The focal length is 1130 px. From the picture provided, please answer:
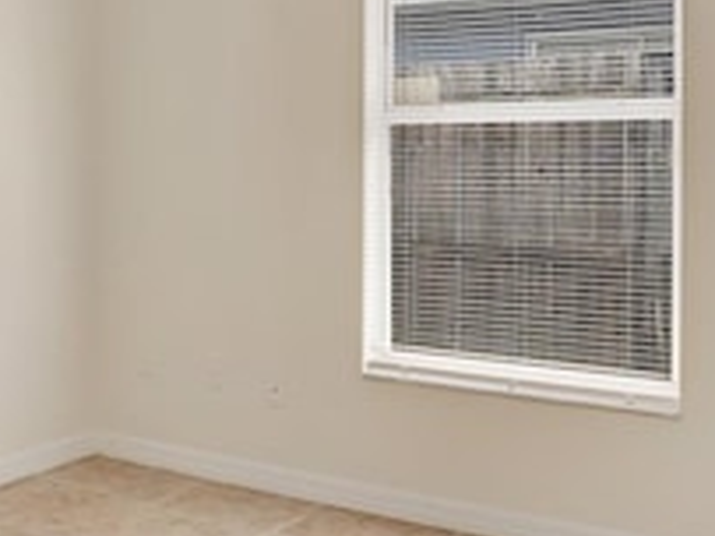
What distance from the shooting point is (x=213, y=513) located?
3852 mm

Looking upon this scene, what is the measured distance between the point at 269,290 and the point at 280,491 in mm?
705

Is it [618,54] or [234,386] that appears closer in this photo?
[618,54]

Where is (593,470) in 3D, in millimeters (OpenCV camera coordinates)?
(667, 584, 3557)

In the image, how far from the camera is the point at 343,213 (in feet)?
12.8

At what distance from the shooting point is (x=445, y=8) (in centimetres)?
377

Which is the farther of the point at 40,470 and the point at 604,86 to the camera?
the point at 40,470

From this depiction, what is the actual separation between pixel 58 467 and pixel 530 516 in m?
1.76

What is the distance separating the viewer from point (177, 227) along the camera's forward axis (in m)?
4.23

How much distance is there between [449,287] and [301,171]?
640 millimetres

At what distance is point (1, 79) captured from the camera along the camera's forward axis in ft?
12.9

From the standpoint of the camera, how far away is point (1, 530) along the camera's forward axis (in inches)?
140

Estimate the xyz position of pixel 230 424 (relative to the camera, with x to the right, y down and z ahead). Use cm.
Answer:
(-48, 57, 418)

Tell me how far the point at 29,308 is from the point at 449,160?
164cm

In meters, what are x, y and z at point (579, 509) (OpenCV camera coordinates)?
(0.63, 0.70, 3.59)

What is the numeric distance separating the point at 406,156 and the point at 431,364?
0.69 m

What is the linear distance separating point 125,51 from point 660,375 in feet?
7.31

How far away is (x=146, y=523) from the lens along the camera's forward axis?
3.71m

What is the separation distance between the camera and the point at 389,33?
386cm

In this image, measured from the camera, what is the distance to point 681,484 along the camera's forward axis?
3.45 metres

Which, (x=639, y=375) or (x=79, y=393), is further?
(x=79, y=393)
